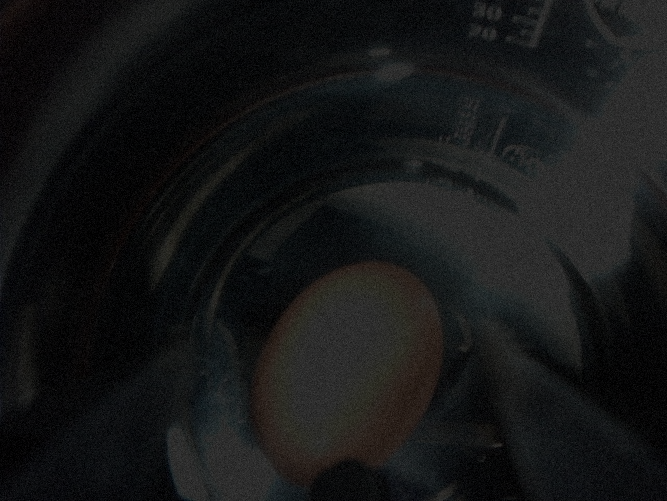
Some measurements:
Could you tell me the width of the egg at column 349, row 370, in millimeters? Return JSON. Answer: {"estimate_mm": 40}
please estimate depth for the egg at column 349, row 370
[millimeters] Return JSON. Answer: {"estimate_mm": 100}
